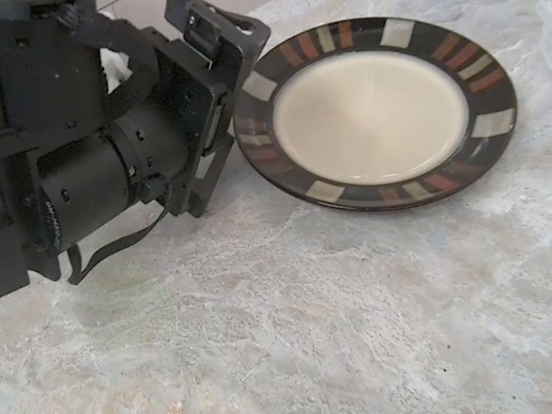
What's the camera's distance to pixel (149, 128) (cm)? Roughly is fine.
29
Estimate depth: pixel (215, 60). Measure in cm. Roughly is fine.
31
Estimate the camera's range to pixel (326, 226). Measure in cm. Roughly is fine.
38
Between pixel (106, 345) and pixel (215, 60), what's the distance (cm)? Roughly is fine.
19
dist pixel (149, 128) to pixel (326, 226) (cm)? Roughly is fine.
15
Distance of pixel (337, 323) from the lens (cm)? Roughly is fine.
33
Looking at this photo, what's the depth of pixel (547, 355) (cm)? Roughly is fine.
31
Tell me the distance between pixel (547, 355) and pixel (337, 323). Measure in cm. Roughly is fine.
13
